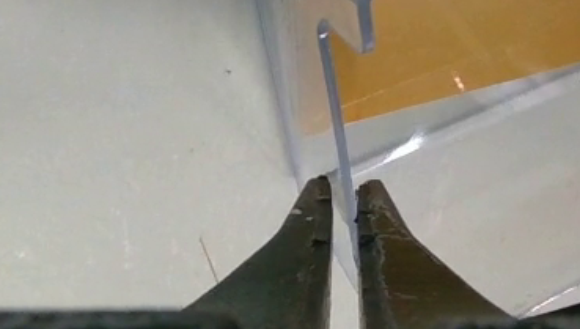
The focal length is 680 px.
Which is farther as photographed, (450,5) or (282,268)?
(450,5)

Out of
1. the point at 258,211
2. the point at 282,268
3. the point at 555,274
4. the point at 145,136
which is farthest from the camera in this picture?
the point at 555,274

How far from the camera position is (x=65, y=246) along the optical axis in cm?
17.2

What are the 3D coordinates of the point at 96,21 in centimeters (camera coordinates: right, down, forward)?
(-4.0, -3.0, 14.2)

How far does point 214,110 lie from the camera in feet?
0.542

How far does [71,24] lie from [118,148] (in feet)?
0.107

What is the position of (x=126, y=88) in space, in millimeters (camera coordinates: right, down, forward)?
(-36, -17, 154)

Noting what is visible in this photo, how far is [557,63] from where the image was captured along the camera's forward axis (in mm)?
200

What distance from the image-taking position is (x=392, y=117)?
0.188m

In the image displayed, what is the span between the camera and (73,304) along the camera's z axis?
18.3 cm

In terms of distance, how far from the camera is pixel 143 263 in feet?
0.606

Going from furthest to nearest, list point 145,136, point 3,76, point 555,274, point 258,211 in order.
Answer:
point 555,274
point 258,211
point 145,136
point 3,76

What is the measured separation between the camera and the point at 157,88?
15.6 cm

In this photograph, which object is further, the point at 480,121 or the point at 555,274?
the point at 555,274

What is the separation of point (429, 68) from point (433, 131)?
0.083ft

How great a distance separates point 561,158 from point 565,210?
0.028m

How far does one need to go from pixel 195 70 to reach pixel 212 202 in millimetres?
40

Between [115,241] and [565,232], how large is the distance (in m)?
0.170

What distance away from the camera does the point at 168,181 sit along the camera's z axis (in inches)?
6.79

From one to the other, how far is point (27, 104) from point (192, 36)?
3.7cm

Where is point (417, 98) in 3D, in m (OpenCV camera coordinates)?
(0.035, -0.018, 0.184)

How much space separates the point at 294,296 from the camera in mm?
86

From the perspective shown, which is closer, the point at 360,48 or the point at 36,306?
the point at 360,48
